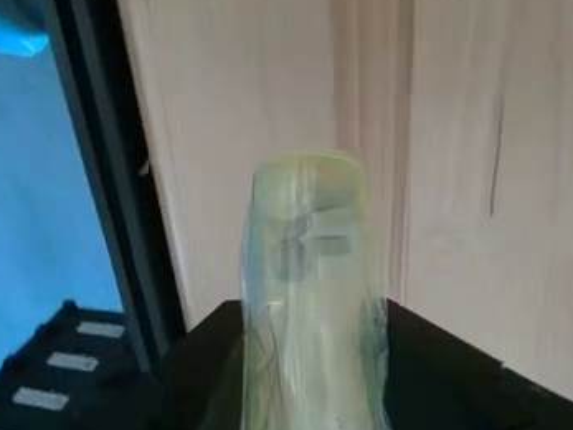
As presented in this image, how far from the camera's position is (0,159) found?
1.259 metres

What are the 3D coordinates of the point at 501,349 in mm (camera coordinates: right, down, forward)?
(78, 49, 196)

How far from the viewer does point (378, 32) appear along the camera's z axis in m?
0.158

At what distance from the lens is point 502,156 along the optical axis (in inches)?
6.46

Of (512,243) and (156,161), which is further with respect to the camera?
(156,161)

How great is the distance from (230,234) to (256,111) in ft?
0.168

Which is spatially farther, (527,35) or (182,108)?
(182,108)

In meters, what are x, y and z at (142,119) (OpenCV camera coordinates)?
(-0.053, -0.035, 0.196)

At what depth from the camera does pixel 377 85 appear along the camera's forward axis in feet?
0.541

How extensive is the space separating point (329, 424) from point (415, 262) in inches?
4.25

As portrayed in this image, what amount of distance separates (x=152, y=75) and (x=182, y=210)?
53 millimetres

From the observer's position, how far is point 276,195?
11.2 centimetres

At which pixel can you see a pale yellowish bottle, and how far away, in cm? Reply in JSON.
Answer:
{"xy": [309, 316], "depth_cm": 10.1}

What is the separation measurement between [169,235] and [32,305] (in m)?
1.435

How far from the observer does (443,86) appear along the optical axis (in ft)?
0.524

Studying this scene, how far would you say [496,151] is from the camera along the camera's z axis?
0.164 m

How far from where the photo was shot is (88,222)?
1275 millimetres

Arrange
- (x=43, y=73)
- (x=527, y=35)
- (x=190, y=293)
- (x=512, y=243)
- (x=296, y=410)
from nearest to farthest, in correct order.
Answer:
(x=296, y=410) → (x=527, y=35) → (x=512, y=243) → (x=190, y=293) → (x=43, y=73)
